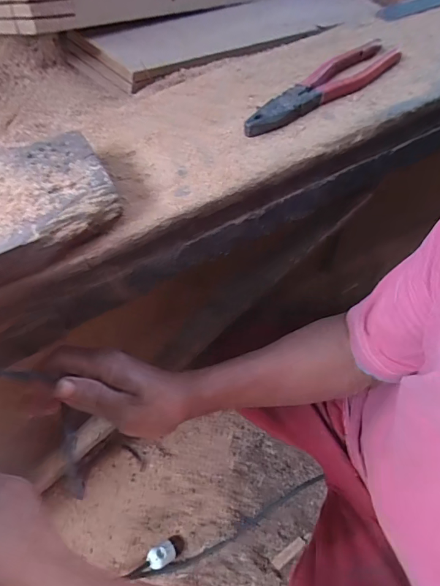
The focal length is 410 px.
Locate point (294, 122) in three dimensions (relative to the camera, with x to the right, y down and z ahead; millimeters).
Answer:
(70, -161, 385)

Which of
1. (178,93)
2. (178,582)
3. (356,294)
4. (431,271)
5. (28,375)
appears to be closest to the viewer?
(431,271)

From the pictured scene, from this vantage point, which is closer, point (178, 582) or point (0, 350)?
point (0, 350)

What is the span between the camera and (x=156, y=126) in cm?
39.8

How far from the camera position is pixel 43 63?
50.4cm

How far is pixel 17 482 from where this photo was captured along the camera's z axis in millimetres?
324

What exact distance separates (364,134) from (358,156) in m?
0.028

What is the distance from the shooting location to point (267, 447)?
844 mm

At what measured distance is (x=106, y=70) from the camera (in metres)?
0.439

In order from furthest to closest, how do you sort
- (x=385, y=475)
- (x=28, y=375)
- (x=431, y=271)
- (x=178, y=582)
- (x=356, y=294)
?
1. (x=356, y=294)
2. (x=178, y=582)
3. (x=385, y=475)
4. (x=28, y=375)
5. (x=431, y=271)

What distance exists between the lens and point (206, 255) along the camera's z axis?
15.85 inches

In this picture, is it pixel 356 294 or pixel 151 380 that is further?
pixel 356 294

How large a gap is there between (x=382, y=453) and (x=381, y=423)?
0.030 m

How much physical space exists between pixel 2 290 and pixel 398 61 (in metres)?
0.442

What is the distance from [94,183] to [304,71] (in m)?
0.277

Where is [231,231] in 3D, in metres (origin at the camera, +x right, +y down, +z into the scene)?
(0.011, -0.059, 0.395)

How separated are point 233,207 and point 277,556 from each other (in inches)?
27.03

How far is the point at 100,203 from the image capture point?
311 mm

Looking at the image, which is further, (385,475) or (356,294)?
(356,294)

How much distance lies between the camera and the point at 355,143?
38.9 centimetres

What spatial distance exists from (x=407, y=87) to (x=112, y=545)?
86.8 cm

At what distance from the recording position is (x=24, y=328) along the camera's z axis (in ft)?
1.122

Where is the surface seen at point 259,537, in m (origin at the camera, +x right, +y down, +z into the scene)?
(0.074, 0.459, 0.772)
